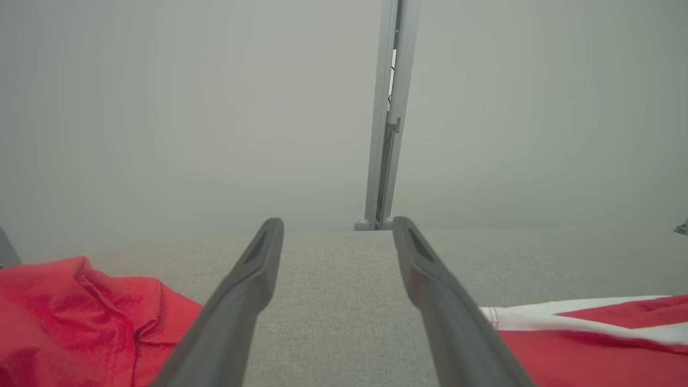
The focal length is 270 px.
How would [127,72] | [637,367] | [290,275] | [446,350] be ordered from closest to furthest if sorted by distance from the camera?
[446,350] → [637,367] → [290,275] → [127,72]

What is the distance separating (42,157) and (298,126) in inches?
23.52

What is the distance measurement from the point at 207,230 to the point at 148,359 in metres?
0.54

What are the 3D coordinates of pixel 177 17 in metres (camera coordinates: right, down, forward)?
(-0.320, -0.340, 0.526)

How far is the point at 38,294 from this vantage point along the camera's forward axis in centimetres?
19.6

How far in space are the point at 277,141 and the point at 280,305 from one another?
43.9 cm

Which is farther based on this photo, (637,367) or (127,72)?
(127,72)

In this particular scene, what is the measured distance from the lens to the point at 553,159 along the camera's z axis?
2.331 feet

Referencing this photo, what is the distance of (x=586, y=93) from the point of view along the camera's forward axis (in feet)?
2.12

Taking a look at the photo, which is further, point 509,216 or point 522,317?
point 509,216

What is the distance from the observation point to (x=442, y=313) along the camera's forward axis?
2.65 inches

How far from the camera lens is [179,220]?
69.7 cm

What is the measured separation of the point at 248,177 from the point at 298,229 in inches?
7.38

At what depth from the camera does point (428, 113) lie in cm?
65.0

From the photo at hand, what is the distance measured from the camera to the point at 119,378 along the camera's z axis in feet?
0.62

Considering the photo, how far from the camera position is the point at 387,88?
0.62m

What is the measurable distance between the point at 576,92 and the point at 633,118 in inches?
7.62

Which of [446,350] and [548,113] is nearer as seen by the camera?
[446,350]

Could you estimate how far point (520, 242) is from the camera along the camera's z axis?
0.42 metres

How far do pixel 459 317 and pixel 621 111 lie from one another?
92.6 centimetres

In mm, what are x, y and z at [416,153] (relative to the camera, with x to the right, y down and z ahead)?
(180, -98, 689)

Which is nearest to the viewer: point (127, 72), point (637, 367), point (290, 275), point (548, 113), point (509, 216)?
point (637, 367)

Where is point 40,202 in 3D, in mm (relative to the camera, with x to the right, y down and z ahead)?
(-754, 22, 643)
